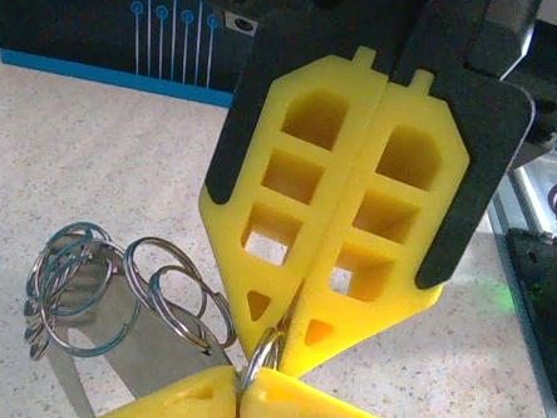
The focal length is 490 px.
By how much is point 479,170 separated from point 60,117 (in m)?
0.573

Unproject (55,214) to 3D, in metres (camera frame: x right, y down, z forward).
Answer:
(-0.204, 0.005, 0.429)

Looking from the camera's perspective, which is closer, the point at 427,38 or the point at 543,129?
the point at 427,38

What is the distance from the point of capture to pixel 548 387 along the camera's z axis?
1.212ft

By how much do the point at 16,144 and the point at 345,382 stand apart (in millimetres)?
416

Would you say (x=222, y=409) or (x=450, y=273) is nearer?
(x=222, y=409)

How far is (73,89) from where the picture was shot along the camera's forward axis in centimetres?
63.0

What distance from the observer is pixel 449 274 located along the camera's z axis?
0.308 feet

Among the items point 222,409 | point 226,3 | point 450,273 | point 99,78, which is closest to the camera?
point 222,409

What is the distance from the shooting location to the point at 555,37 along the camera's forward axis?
11.6 cm

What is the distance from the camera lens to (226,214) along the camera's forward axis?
0.094 meters

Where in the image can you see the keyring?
[261, 355]

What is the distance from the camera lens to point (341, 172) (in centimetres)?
9.2

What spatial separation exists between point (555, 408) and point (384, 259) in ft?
1.111

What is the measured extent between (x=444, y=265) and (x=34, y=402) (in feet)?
0.948

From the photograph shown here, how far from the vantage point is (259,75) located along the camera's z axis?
0.091 m

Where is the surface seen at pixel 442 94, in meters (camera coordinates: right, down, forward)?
(0.029, -0.020, 0.090)

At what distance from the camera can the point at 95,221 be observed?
16.95 inches
